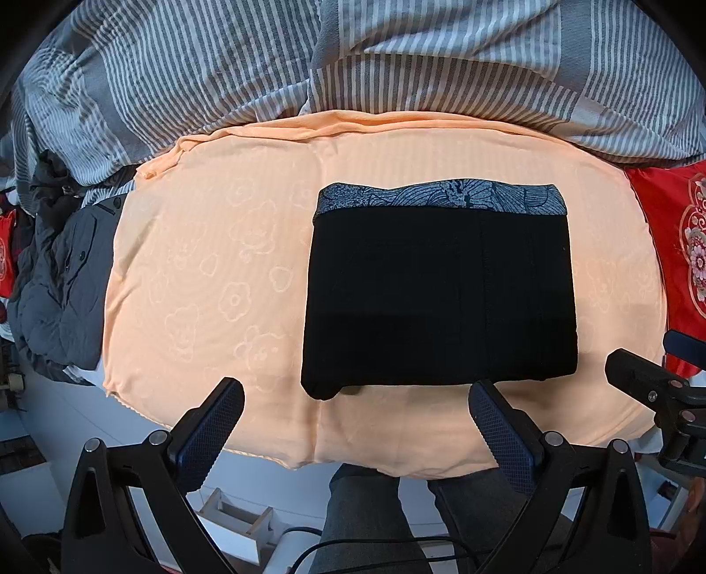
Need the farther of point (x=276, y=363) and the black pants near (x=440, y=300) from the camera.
point (x=276, y=363)
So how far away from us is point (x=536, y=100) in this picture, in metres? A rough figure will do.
0.26 m
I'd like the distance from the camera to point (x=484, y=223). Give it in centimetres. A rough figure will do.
22 cm
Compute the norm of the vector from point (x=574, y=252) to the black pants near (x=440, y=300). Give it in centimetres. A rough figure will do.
27 cm
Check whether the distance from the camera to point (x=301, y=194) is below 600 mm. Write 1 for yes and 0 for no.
1
